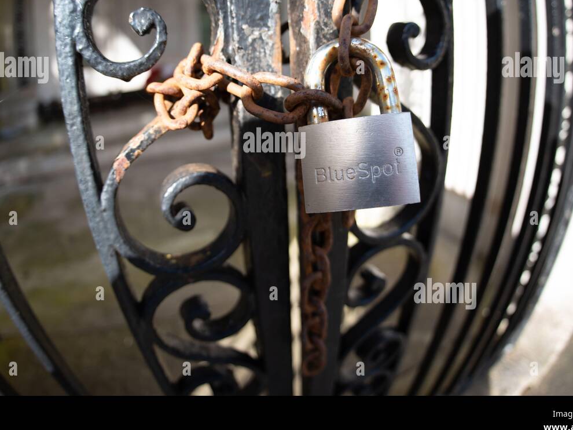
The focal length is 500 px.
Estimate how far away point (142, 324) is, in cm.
31.3
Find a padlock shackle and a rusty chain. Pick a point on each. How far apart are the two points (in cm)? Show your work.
Padlock shackle: at (374, 68), depth ≈ 24.8 cm
Rusty chain: at (234, 81), depth ≈ 26.6 cm
Gap across the image ≈ 7.2 cm
Depth gap = 26.6 - 24.8 = 1.8 cm
Distance = √(gap across the image² + depth gap²) = √(7.2² + 1.8²) = 7.4 cm
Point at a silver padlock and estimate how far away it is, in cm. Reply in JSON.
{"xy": [357, 143], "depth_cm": 23.9}
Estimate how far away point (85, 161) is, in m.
0.269
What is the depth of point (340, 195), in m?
0.243
